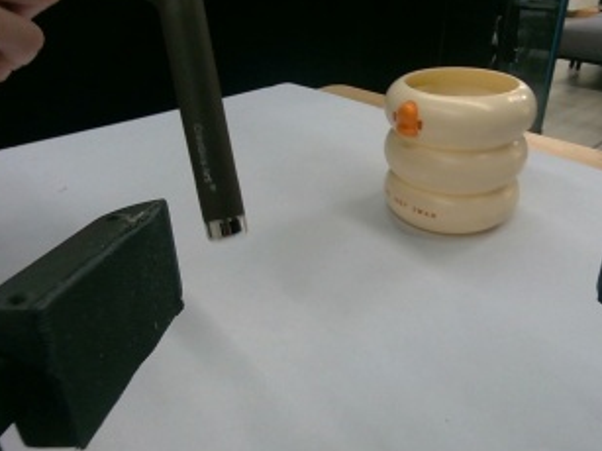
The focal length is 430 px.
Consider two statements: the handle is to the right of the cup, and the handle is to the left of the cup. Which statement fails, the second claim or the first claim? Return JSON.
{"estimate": "the first claim"}
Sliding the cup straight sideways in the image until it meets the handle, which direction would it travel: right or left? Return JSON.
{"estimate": "left"}
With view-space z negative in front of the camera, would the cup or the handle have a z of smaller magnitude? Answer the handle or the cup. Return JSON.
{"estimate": "the handle"}
